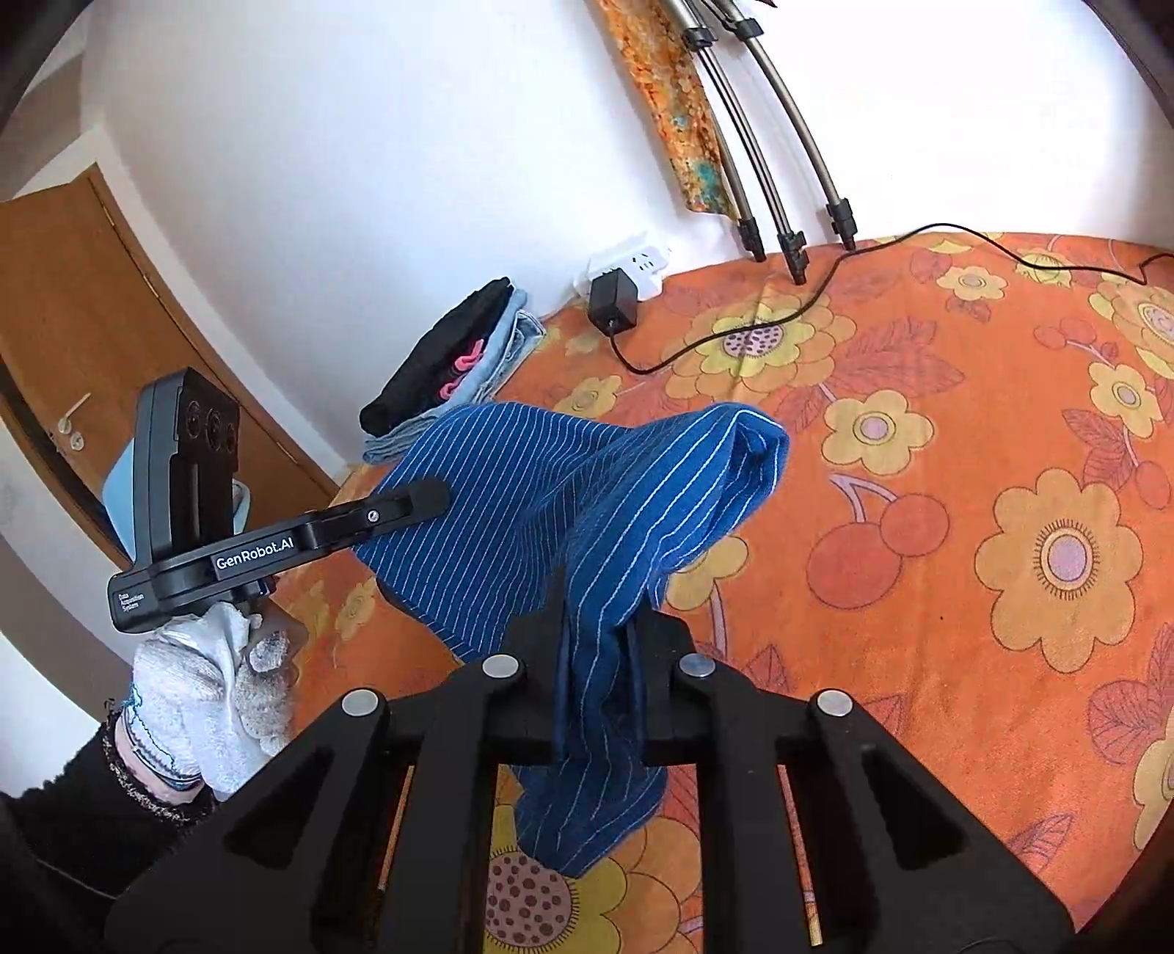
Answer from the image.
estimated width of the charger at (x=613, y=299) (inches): 2.0
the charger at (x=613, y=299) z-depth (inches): 17.3
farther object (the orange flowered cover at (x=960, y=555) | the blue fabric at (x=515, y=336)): blue fabric
